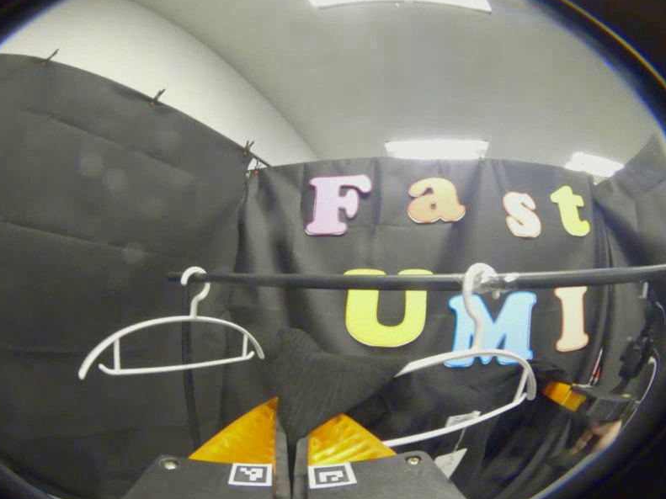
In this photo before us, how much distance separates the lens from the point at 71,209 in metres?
0.52

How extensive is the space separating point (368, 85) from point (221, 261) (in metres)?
2.31

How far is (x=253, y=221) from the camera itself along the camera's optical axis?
1258 millimetres

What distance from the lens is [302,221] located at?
3.989ft

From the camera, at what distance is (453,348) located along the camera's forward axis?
868 millimetres

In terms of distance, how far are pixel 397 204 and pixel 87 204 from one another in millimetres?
1205

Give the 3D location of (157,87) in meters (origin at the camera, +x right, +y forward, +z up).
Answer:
(-0.885, 0.960, 1.033)

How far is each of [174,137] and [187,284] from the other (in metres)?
0.97

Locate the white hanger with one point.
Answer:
[476, 374]

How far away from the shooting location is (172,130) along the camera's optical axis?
37.54 inches

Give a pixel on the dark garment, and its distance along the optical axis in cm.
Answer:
(322, 379), 12.4 cm

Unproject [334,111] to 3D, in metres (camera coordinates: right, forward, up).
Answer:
(0.079, 2.589, 1.709)

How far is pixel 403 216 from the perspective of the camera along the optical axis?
1129 mm

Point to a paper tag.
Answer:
(450, 460)

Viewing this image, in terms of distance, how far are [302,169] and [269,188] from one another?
0.21 meters

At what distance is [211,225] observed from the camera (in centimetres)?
111.0

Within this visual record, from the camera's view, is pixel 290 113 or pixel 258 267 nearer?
pixel 258 267

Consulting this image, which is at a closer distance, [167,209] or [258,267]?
[167,209]

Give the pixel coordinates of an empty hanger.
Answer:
[172, 346]

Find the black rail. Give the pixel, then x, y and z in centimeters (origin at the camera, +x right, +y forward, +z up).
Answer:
[424,281], at (10.1, 27.9, -3.8)

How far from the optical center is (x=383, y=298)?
0.98m

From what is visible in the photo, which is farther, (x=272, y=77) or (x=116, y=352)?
(x=272, y=77)
